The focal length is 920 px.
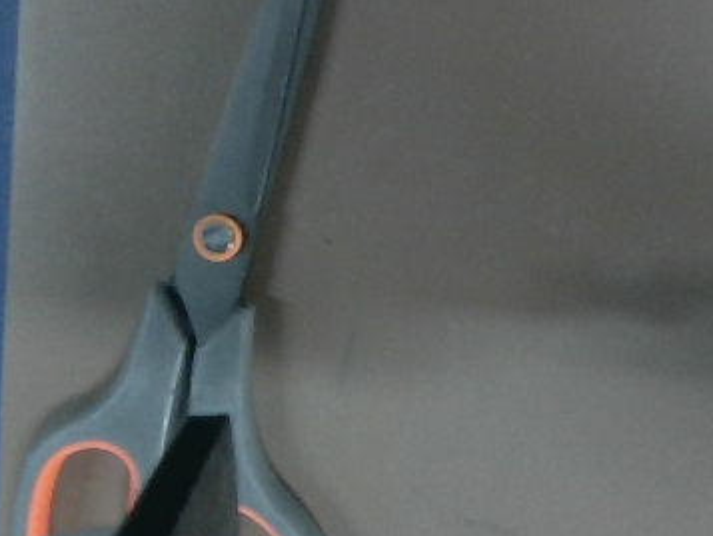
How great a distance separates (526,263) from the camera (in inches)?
7.75

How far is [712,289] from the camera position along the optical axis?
0.632ft

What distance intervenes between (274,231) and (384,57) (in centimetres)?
4.4

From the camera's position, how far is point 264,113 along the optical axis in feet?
0.636

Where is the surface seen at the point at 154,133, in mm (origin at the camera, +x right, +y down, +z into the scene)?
(-43, -29, 202)

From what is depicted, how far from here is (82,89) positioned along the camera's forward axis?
0.202 meters

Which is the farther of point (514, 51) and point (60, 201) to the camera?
point (60, 201)

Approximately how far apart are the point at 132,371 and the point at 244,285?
0.031m

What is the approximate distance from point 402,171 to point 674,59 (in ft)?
0.201

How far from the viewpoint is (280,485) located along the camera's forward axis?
0.213m

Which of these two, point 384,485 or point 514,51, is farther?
point 384,485

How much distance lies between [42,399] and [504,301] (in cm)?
10.6

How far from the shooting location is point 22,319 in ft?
0.709

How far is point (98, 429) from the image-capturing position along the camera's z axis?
0.694ft

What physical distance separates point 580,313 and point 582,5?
6.5 centimetres

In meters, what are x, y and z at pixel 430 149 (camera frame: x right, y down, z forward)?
(0.016, -0.025, 0.195)

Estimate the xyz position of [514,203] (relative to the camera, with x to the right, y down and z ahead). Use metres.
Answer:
(0.034, -0.014, 0.195)

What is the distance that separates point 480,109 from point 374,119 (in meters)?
0.023

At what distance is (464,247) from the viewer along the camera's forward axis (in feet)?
0.651

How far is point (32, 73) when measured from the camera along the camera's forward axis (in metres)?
0.204
